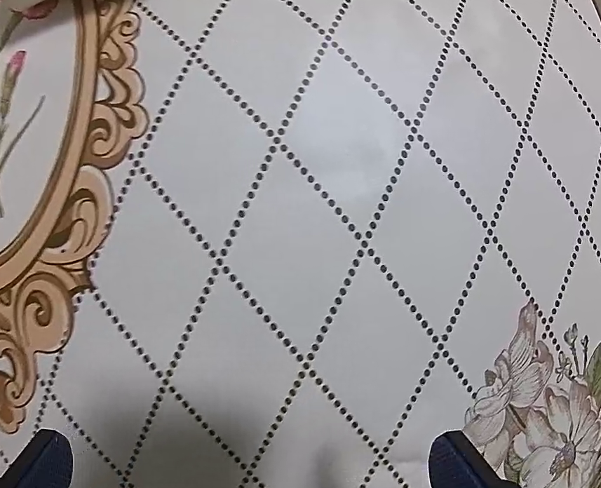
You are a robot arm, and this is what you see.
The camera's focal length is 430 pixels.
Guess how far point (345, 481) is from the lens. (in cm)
19.2 centimetres

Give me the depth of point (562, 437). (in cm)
20.1 centimetres

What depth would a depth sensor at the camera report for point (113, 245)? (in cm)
18.9 centimetres

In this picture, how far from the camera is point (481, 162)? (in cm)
20.0 centimetres

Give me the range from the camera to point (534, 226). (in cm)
20.1 centimetres

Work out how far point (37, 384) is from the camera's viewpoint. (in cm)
18.4 centimetres

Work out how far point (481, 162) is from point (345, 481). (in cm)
17.2 centimetres

